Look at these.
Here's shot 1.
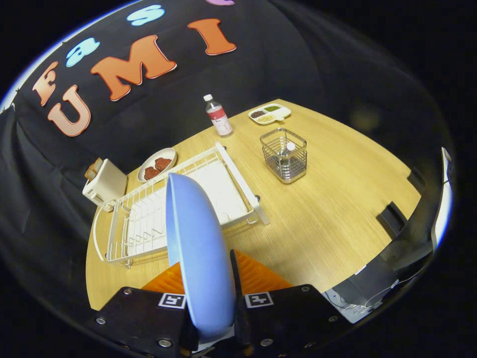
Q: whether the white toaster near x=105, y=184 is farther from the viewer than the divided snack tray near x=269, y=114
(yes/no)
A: No
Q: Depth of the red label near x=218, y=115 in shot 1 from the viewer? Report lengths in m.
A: Its depth is about 0.51 meters.
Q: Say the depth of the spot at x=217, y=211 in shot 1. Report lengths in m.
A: It's roughly 0.34 meters from the lens.
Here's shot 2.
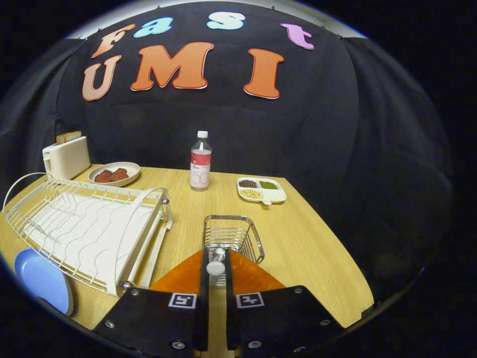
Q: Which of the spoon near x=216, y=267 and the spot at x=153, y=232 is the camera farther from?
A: It would be the spot at x=153, y=232.
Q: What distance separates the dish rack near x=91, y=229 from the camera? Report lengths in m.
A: 0.21 meters from the camera.
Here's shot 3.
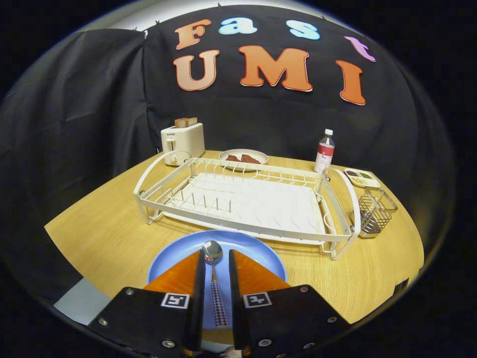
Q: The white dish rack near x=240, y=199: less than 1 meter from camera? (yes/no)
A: Yes
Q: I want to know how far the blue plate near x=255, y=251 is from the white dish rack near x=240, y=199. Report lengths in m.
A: Roughly 0.19 meters.
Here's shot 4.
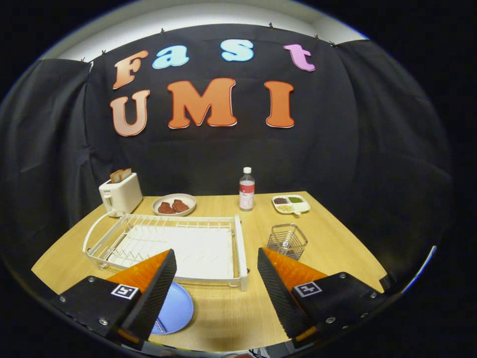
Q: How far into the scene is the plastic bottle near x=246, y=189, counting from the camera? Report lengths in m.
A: I'd say 0.61 meters.
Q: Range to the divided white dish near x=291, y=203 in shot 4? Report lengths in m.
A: Close to 0.67 meters.
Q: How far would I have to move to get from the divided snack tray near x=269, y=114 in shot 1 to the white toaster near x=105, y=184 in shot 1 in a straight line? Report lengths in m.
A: Approximately 0.69 meters.
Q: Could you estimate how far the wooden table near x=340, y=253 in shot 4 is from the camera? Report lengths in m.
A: Estimated at 0.35 meters.
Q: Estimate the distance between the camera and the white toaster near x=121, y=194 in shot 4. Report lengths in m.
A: Roughly 0.50 meters.
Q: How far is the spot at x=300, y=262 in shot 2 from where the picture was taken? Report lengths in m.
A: 0.25 meters, roughly.
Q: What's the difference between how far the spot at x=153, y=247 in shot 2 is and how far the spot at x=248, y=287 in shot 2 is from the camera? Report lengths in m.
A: My estimate is 0.14 meters.
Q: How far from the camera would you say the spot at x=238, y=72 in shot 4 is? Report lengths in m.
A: Roughly 0.66 meters from the viewpoint.
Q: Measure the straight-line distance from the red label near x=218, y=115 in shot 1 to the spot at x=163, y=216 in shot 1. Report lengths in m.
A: About 0.40 meters, straight-line.
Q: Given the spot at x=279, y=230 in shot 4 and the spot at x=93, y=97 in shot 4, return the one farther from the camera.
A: My answer is the spot at x=93, y=97 in shot 4.
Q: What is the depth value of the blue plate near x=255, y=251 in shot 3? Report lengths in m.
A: 0.22 meters or so.
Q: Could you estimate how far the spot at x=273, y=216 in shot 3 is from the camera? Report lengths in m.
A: Looks like 0.33 meters.
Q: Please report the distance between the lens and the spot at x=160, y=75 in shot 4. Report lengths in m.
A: That's 0.62 meters.
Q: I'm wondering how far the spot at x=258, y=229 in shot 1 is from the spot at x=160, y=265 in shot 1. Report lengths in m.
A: Somewhere around 0.23 meters.
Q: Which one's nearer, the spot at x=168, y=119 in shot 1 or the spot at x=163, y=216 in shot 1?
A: It's the spot at x=163, y=216 in shot 1.
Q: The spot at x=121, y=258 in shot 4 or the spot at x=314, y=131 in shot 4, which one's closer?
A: It's the spot at x=121, y=258 in shot 4.
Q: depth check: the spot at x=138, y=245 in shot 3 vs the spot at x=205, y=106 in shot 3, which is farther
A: The spot at x=205, y=106 in shot 3 sits farther back.
